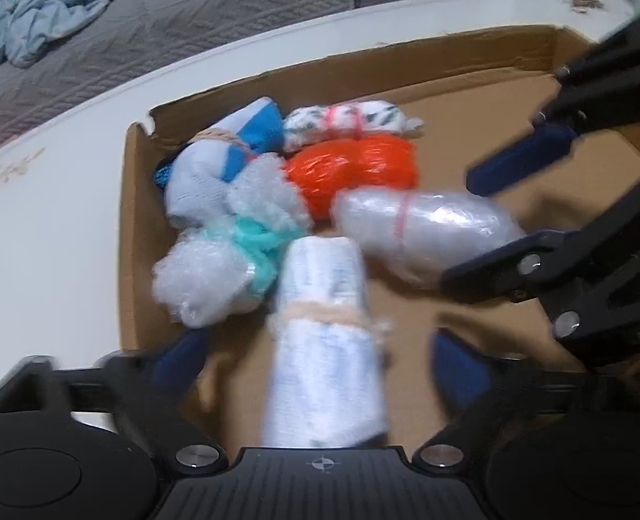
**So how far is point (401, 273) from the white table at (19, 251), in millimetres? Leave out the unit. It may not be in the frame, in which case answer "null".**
253

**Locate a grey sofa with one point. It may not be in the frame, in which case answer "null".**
(157, 1)

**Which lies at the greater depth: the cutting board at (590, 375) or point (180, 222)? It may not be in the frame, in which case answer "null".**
null

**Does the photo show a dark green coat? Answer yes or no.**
No

